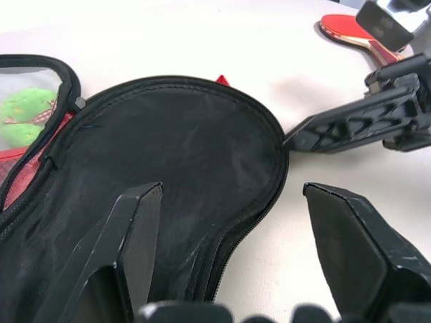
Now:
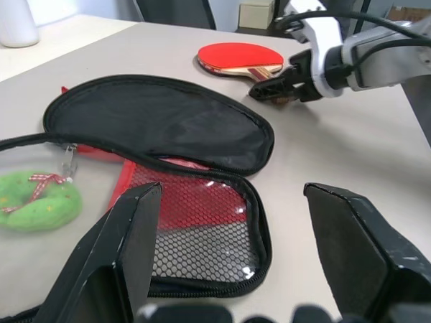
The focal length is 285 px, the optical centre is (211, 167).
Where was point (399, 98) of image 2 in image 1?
out of view
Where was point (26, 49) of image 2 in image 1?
out of view
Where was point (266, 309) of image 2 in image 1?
hidden
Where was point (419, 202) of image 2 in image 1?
out of view
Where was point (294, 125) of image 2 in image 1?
hidden
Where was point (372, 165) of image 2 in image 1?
out of view
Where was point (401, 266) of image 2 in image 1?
on the gripper
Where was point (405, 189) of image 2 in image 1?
out of view
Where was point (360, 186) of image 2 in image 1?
out of view
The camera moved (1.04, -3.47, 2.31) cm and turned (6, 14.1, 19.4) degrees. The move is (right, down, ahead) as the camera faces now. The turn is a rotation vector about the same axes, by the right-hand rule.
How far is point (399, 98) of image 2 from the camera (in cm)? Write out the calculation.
Same point in image 1: out of view, so can't triangulate
Estimated depth ≈ 44.6 cm
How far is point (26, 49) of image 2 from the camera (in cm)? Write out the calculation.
Same point in image 1: out of view, so can't triangulate
Estimated depth ≈ 62.9 cm
